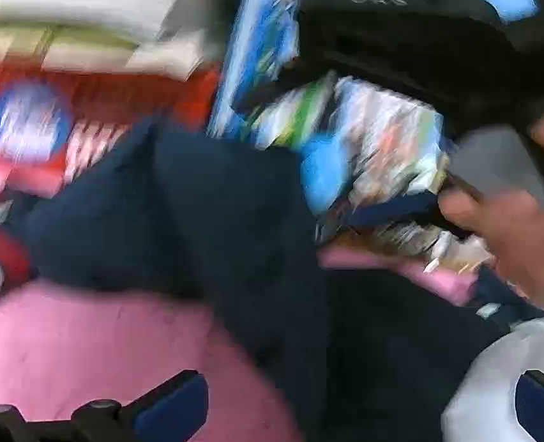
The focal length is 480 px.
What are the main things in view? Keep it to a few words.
dark cloth, pink surface, blurry colorful items, part of a hand
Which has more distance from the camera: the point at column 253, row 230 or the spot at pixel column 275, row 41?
spot at pixel column 275, row 41
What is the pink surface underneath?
The dark navy cloth is on the pink surface.
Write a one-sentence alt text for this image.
A blurry close-up of dark fabric in front of a cluttered, colorful background.
